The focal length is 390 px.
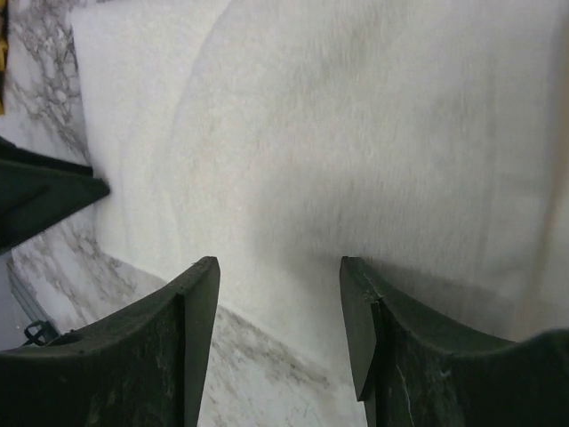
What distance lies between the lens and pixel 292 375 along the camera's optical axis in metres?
0.209

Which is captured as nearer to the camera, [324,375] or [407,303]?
[407,303]

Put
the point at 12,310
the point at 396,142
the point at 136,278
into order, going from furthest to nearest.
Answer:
the point at 12,310 → the point at 136,278 → the point at 396,142

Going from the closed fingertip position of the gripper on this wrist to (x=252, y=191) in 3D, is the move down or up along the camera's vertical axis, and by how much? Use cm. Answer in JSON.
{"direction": "up", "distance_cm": 2.9}

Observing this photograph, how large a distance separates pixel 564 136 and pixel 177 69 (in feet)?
0.572

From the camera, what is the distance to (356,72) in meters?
0.128

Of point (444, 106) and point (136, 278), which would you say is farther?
point (136, 278)

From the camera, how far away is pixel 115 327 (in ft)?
0.268

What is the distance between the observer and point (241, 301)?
204 millimetres

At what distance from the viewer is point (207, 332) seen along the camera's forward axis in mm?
128

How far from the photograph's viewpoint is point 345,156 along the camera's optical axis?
0.459 feet

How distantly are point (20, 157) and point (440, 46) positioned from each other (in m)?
0.301

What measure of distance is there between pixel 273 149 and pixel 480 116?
0.270 ft

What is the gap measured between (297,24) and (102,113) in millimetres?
190

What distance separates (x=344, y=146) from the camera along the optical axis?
0.457ft

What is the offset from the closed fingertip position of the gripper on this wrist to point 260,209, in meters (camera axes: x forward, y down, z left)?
(0.026, -0.021, 0.009)

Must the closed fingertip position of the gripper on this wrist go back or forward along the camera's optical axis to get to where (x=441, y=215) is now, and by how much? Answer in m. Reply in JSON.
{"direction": "back", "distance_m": 0.029}

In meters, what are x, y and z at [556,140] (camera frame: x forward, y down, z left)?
(0.097, -0.019, -0.071)

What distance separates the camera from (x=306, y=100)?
14.6cm

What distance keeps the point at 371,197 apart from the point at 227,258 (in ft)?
0.310

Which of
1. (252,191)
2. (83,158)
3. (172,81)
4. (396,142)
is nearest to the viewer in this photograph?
(396,142)

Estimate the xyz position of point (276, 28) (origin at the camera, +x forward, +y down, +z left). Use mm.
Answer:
(147, -70, 3)

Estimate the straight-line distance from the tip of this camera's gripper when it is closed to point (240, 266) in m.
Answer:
0.052

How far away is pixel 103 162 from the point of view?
0.931ft

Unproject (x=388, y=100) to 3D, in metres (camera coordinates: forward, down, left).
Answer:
(0.123, -0.036, -0.033)

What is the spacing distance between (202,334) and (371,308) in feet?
0.182

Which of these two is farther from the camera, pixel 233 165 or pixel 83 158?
pixel 83 158
